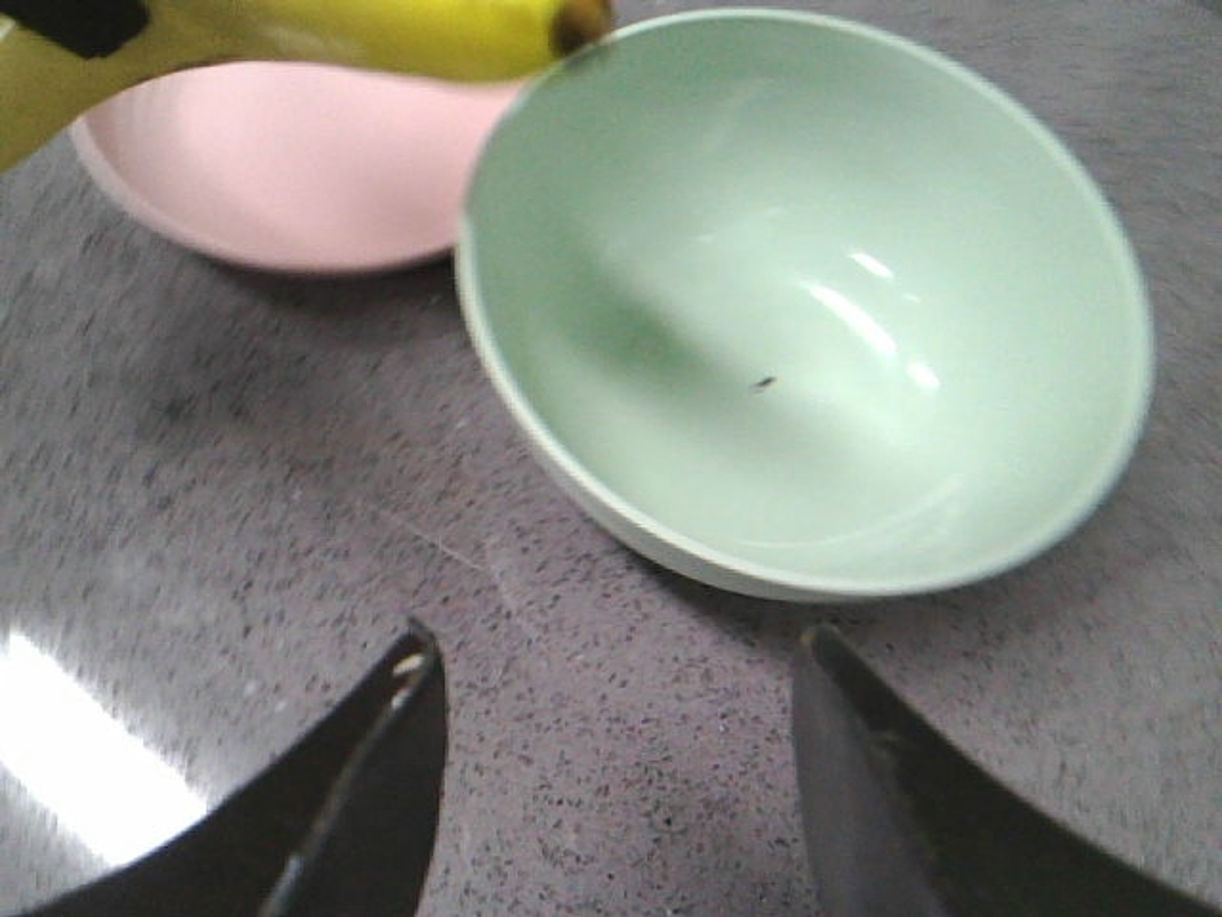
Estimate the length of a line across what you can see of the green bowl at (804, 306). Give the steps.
Actual size ≈ 18.8 cm
Opposite edges: (463, 304), (1146, 304)
Size in the image = 1146 - 463 = 683 px
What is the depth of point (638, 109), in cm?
32.0
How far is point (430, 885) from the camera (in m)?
0.273
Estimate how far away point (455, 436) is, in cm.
33.5
